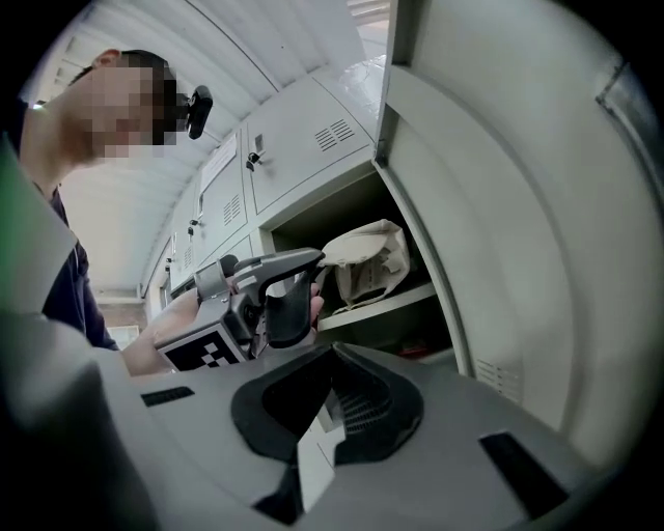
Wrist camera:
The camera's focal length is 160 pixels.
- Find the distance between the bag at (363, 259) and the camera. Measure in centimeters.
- 18.7 centimeters
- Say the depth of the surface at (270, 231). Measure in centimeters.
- 30.8 centimeters
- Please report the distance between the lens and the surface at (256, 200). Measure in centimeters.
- 30.5 centimeters
